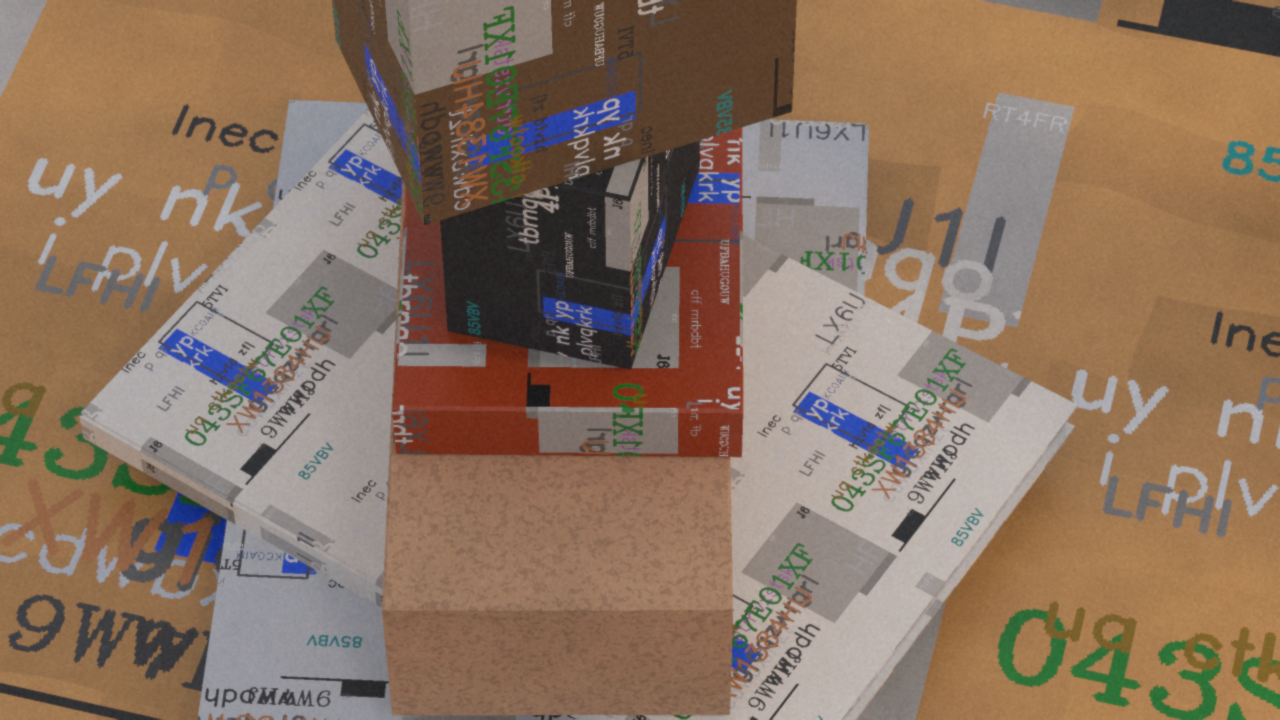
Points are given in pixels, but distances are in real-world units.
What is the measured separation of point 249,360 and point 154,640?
3.24 inches

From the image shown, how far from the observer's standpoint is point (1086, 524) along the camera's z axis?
3.510 ft

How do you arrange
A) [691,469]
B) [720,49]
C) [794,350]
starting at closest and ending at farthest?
[720,49] → [691,469] → [794,350]

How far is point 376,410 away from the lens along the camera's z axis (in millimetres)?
1062

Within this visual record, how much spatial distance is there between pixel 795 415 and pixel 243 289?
0.16 metres

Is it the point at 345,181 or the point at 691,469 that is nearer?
the point at 691,469

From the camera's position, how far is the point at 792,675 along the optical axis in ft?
3.31

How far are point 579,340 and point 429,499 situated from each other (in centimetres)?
5.5

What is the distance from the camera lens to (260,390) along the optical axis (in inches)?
42.00

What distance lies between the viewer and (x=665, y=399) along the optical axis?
0.98 meters

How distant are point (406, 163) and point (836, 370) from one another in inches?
7.52

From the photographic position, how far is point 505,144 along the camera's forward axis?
2.994ft

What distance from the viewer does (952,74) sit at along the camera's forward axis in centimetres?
117.1

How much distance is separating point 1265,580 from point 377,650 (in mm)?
240

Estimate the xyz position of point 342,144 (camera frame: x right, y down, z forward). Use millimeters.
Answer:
(-85, -62, 1121)

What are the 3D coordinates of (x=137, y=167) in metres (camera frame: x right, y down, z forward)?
(-0.147, -0.056, 1.149)

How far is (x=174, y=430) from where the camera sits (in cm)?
105.8

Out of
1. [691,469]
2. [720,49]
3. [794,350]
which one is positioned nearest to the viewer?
[720,49]

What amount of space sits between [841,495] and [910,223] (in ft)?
0.40

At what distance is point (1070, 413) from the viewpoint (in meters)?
1.06

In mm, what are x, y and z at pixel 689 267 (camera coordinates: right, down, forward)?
(13, -24, 1003)

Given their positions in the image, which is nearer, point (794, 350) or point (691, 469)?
point (691, 469)
